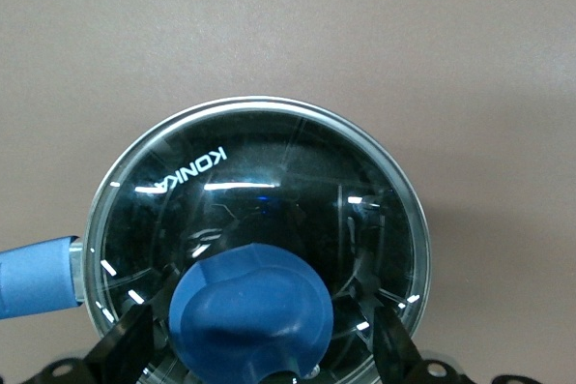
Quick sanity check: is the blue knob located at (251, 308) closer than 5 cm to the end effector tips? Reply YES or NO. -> YES
